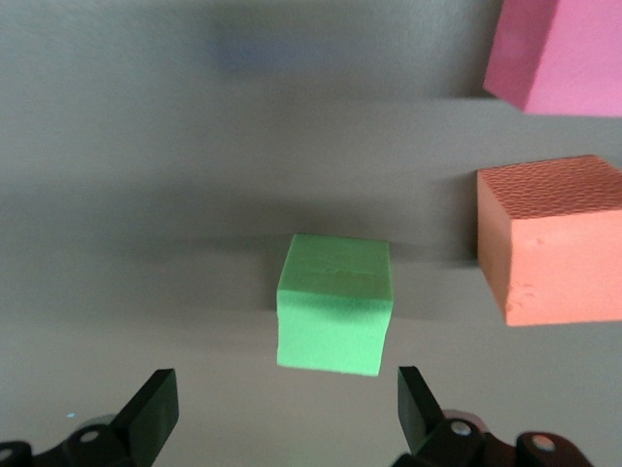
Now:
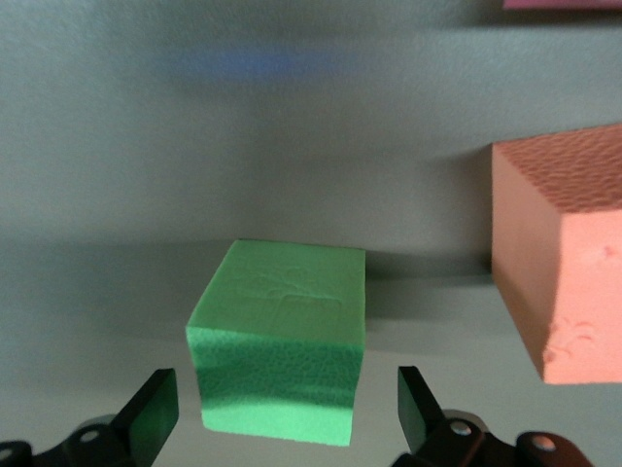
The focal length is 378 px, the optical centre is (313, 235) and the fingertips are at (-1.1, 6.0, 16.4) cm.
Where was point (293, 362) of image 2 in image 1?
[346, 313]
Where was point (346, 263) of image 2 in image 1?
[376, 250]
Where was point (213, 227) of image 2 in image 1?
[279, 225]
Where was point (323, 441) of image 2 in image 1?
[360, 372]
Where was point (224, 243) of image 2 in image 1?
[287, 236]
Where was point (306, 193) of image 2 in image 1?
[348, 202]
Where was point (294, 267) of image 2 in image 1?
[340, 253]
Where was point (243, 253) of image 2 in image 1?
[302, 243]
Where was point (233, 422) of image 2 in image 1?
[299, 358]
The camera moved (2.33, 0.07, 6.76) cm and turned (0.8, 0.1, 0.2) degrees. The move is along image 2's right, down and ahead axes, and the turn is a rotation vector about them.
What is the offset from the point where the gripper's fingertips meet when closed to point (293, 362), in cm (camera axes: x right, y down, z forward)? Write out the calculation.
Same point in image 1: (346, 313)
Lens distortion: small
Without the rotation = (346, 313) rotated by (-0.8, -0.1, -0.2) degrees = (346, 318)
Shift in x = 346 - 293 = 53 px
Pixels from centre = 346 - 313 = 33 px
Depth = (focal length * move right - pixels from centre * move ahead) / shift = (378 * 2.33 - 33 * 6.76) / 53 = (880.74 - 223.08) / 53 = 657.66 / 53 = 12.4 cm
Right of the camera = (x - centre x) * depth / focal length = (293 - 313) * 12.4 / 378 = -0.7 cm
Down from the camera = (y - centre y) * depth / focal length = (362 - 235) * 12.4 / 378 = 4.2 cm
From the fingertips = (right, down, depth) - fingertips = (-0.7, 4.2, 12.4) - (-1.1, 6.0, 16.4) = (0.4, -1.8, -4.0) cm
Between the fingers? no
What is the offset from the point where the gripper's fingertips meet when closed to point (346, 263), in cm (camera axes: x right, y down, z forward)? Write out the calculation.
Same point in image 1: (376, 250)
Lens distortion: small
Without the rotation = (376, 250) rotated by (-0.8, -0.1, -0.2) degrees = (375, 255)
Shift in x = 375 - 346 = 29 px
Pixels from centre = 375 - 313 = 62 px
Depth = (focal length * move right - pixels from centre * move ahead) / shift = (378 * 2.33 - 62 * 6.76) / 29 = (880.74 - 419.12) / 29 = 461.62 / 29 = 15.9 cm
Right of the camera = (x - centre x) * depth / focal length = (346 - 313) * 15.9 / 378 = 1.4 cm
Down from the camera = (y - centre y) * depth / focal length = (263 - 235) * 15.9 / 378 = 1.2 cm
From the fingertips = (right, down, depth) - fingertips = (1.4, 1.2, 15.9) - (-1.1, 6.0, 16.4) = (2.5, -4.8, -0.5) cm
Between the fingers? no
